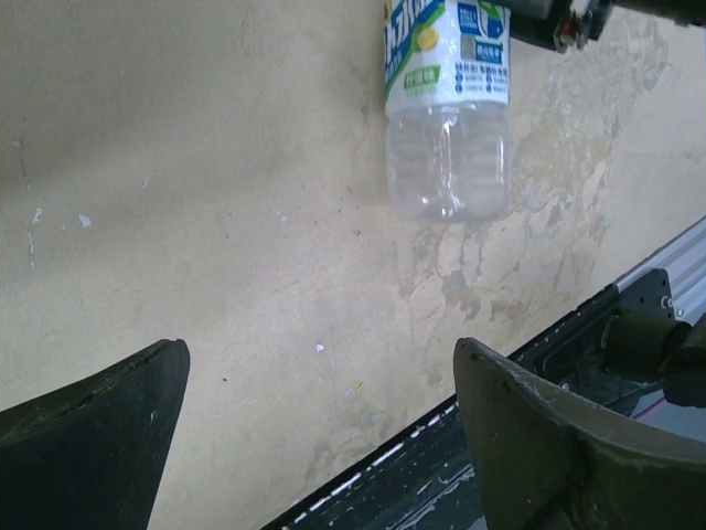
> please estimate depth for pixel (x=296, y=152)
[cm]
30.5 centimeters
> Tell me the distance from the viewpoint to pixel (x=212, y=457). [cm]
29.9 centimeters
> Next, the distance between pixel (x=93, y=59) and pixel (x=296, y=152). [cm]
12.2 centimeters
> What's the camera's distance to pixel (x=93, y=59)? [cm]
24.6 centimeters
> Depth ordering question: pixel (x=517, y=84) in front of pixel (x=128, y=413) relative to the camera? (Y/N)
N
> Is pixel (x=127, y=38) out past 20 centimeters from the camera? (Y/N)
Y
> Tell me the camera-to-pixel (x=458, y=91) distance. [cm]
26.2 centimeters
